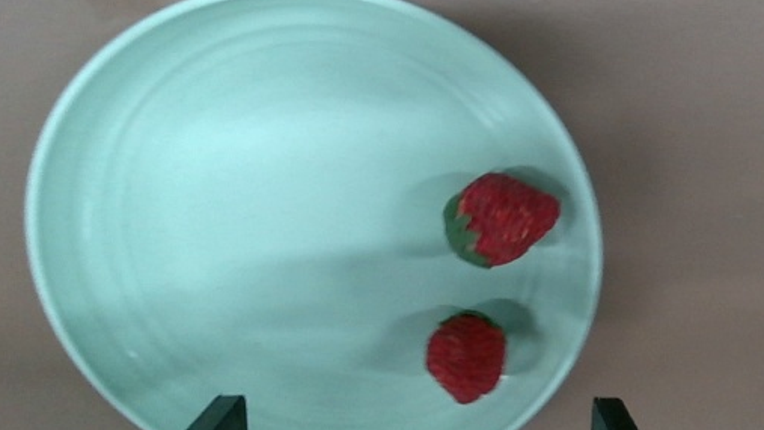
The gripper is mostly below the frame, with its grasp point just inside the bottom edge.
Measured against the claw, the plate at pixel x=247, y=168 lies left.
Straight-line range from the fingertips to the red strawberry at pixel x=469, y=344: 0.06 m.
To point straight at the plate, the robot's hand shifts in its camera picture up.
